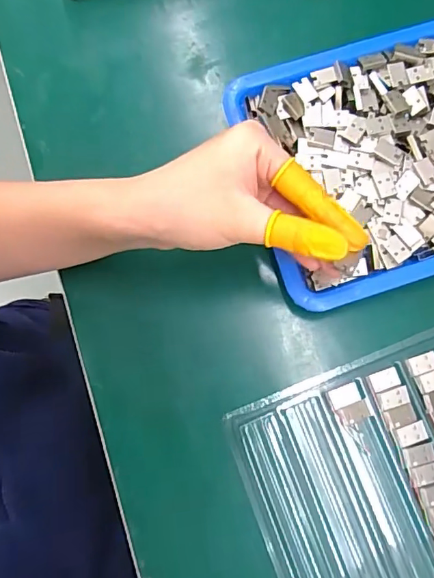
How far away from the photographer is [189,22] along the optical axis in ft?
1.256

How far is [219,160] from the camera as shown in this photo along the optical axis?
0.254 meters

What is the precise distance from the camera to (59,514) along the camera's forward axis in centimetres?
28.2

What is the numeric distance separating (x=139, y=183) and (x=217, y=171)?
1.82 inches

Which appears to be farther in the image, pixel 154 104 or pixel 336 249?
pixel 154 104

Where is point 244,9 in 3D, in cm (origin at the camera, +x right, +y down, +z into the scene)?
(2.3, -22.0, 38.4)

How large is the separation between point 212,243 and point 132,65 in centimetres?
19.6

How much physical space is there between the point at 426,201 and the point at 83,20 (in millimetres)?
297

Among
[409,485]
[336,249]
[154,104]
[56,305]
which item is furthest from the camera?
[56,305]

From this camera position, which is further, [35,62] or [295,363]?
[35,62]

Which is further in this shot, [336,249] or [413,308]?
[413,308]

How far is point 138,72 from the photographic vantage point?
37.9 cm

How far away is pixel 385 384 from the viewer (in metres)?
0.304

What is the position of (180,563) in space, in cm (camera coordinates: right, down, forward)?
(-2.1, 16.8, 30.6)

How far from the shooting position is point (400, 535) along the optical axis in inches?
11.40

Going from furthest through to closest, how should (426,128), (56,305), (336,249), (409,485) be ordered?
(56,305), (426,128), (409,485), (336,249)

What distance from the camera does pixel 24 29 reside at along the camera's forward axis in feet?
1.316

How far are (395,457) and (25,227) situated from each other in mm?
262

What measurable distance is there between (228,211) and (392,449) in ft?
0.594

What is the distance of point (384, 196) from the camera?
0.318 meters

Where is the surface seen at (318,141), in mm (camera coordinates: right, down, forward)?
(71, -102, 331)

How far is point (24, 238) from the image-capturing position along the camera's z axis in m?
0.300

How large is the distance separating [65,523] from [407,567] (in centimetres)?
20.2
